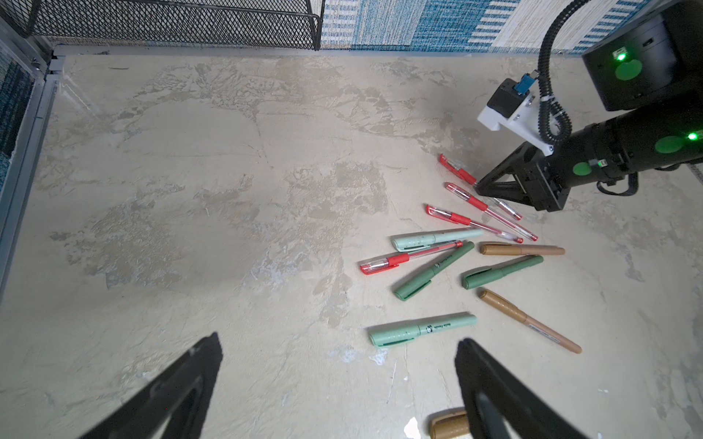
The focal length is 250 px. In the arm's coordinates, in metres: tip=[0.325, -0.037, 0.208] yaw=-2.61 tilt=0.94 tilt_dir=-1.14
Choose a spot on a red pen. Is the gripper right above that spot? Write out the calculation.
Red pen: pixel (440, 214)
Going straight down, the gripper lands at: (309, 348)
Error right in the picture ≈ 0.180 m
Error up in the picture ≈ 0.160 m
Picture right, in the arm's axes = (cos(yaw), sin(yaw)) = (cos(-2.61), sin(-2.61)) = (-0.862, -0.507)
Picture up, in the arm's axes = (-sin(yaw), cos(yaw)) = (0.507, -0.862)
Move = error right × picture right + error up × picture up = 0.180 × (-0.862, -0.507) + 0.160 × (0.507, -0.862) = (-0.074, -0.229) m
Target = tip + move = (0.325, -0.037) + (-0.074, -0.229) = (0.251, -0.266) m
Distance to move = √((-0.074)² + (-0.229)²) = 0.241 m
Lined up (within 0.02 m)? 0.241 ≥ 0.02, so no
